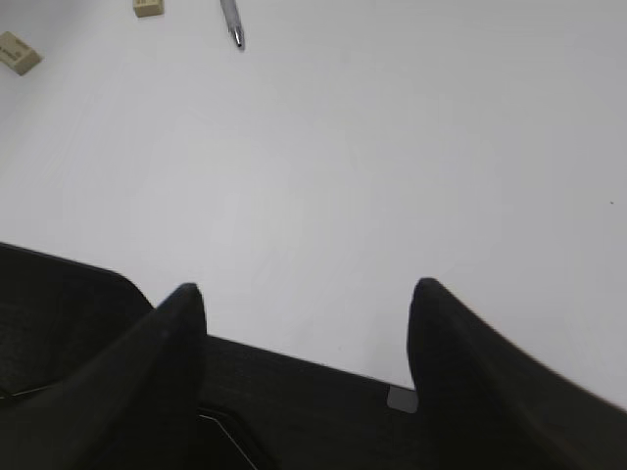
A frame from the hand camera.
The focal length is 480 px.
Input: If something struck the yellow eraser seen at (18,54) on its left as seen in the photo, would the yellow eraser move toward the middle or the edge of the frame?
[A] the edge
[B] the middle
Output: B
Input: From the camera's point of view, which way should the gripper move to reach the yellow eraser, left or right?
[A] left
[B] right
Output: A
